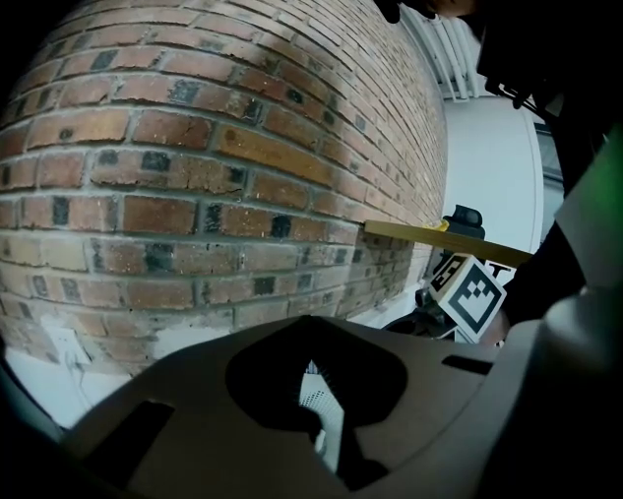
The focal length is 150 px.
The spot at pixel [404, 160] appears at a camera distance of 48.6 cm.
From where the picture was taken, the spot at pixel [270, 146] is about 20.4 cm away.
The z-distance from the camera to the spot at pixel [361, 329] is 7.6 cm.
